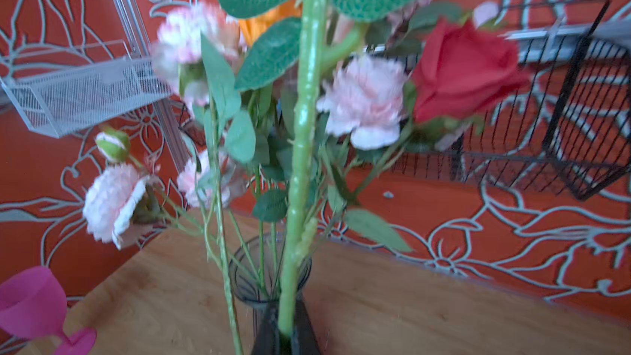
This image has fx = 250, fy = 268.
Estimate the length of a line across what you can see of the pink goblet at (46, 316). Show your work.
Real size ≈ 18.5 cm
Edge pixels: (4, 281), (88, 352)
Size in the image = sqrt((88 - 4)^2 + (352 - 281)^2) = 110 px
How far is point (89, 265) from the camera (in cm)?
64.0
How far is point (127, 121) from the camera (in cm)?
67.4
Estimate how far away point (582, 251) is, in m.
0.391
